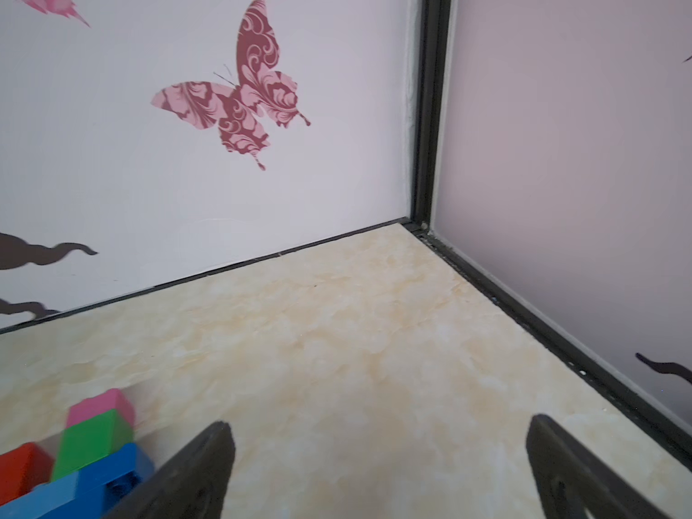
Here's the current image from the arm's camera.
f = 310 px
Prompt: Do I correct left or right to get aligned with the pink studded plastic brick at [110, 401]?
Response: left

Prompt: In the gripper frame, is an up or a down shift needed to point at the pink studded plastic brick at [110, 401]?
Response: down

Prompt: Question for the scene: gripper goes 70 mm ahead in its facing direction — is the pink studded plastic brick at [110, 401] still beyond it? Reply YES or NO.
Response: YES

